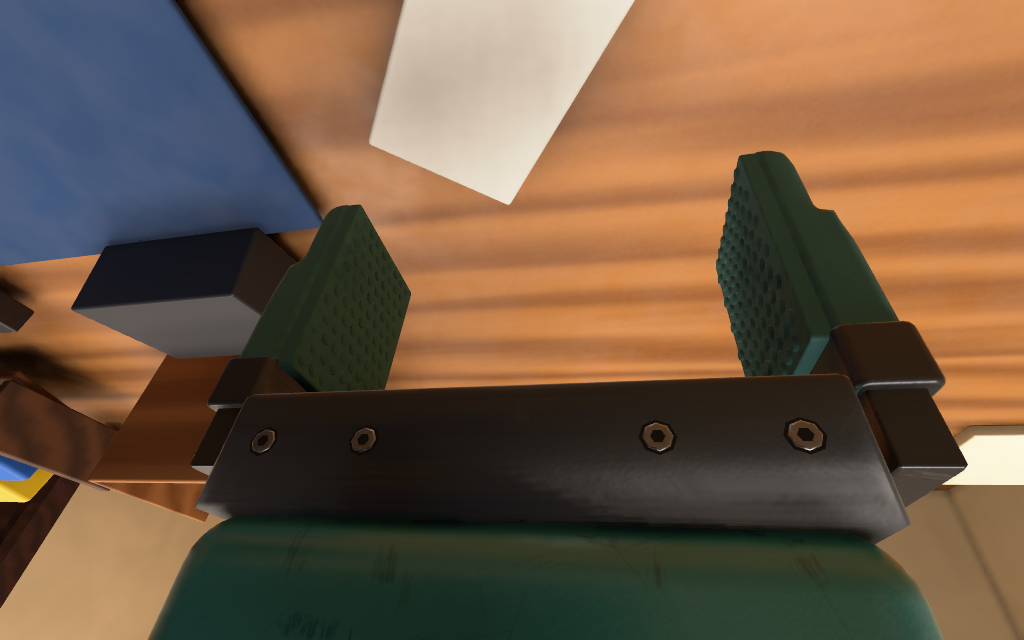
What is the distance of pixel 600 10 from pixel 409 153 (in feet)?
0.334

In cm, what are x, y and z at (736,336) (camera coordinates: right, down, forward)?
(5.6, 0.4, 11.3)

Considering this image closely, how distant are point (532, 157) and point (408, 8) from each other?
7.7cm

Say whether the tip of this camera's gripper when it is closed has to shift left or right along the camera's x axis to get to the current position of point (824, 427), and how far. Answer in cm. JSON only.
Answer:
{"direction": "right", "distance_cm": 3.0}

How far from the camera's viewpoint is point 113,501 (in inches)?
100.29

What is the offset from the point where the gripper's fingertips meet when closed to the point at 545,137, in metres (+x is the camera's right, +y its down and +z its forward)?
(0.006, -0.059, 0.076)

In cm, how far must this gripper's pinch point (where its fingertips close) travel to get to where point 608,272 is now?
19.1

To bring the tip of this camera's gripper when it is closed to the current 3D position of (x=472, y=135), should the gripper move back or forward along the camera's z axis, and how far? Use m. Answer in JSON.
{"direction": "forward", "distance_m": 0.078}

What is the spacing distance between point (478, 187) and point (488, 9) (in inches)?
3.10

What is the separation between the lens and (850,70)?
7.86 inches

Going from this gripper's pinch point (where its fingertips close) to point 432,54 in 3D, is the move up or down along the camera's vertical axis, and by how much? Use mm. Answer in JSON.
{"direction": "up", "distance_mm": 82}

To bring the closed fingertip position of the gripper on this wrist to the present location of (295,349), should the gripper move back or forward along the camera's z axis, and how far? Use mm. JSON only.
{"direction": "back", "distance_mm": 34}

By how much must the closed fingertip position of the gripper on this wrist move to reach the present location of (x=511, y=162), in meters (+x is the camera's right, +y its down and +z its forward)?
(-0.009, -0.051, 0.088)

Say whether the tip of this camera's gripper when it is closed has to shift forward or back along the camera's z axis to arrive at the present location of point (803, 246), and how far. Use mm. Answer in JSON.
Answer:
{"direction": "back", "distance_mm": 46}

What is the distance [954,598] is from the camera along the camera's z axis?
2.325 meters

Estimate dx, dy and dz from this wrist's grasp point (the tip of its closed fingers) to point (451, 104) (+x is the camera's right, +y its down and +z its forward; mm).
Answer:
(-35, -69, 68)

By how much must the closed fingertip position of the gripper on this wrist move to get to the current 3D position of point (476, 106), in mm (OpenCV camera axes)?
(-24, -68, 67)

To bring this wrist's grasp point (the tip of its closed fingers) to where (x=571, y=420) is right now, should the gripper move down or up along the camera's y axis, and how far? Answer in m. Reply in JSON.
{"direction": "down", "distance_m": 0.038}

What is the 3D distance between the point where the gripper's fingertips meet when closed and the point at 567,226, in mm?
158

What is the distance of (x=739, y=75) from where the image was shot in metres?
0.205
